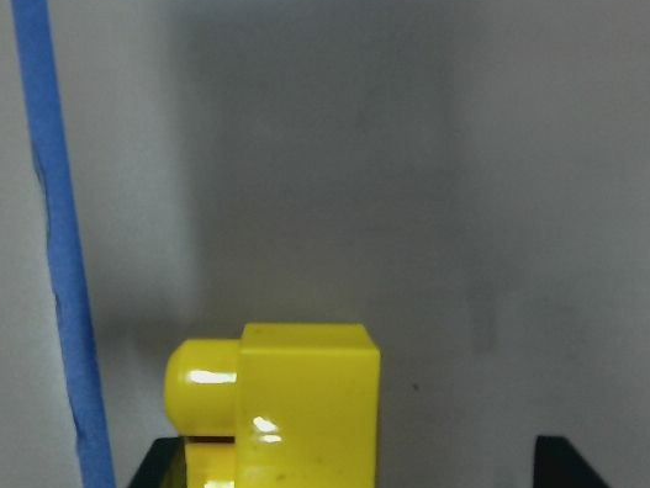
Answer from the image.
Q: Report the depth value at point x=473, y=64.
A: 17.7 cm
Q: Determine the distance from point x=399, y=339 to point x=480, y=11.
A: 10.5 cm
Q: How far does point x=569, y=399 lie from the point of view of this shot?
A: 19.1 cm
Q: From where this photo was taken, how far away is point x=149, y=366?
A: 17.8 cm
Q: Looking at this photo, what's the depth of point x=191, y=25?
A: 16.9 cm
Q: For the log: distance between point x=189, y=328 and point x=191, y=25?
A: 9.2 cm
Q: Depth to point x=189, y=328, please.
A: 17.8 cm
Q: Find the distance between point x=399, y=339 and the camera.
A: 18.4 cm
